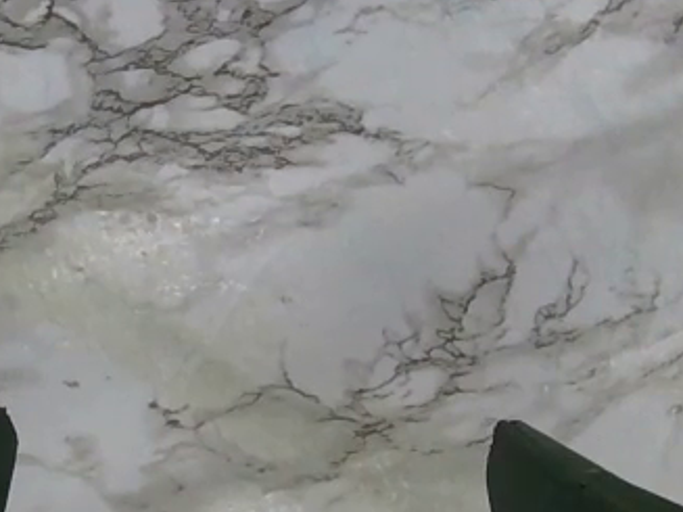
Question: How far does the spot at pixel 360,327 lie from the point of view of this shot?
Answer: 12.4 inches

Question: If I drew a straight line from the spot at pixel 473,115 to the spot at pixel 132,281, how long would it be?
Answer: 5.6 inches

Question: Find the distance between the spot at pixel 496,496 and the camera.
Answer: 5.5 inches

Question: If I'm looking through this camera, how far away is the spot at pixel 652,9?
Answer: 12.3 inches

